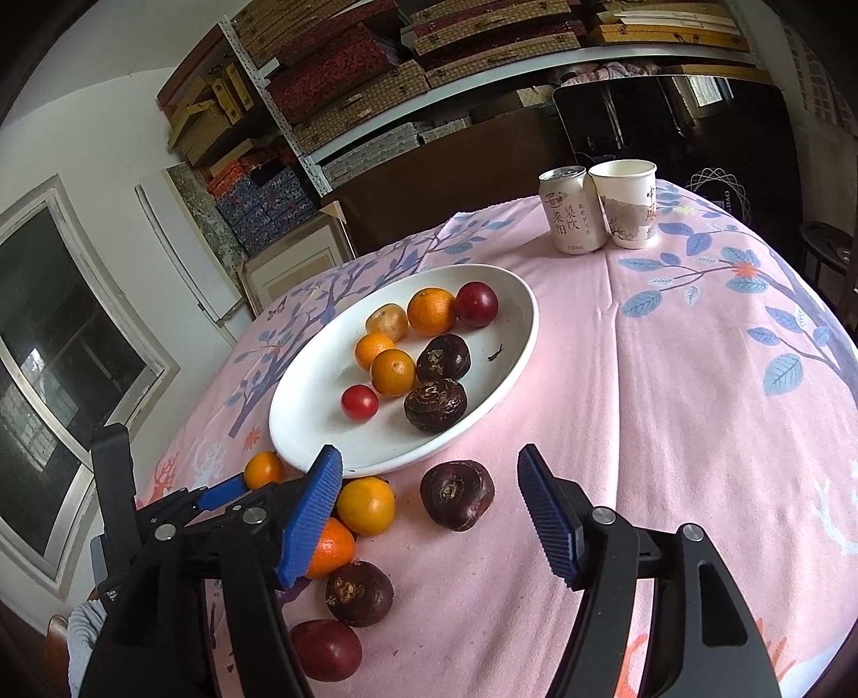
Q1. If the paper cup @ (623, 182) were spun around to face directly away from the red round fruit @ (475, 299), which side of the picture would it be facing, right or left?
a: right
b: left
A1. a

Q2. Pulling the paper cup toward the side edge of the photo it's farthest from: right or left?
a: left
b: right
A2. a

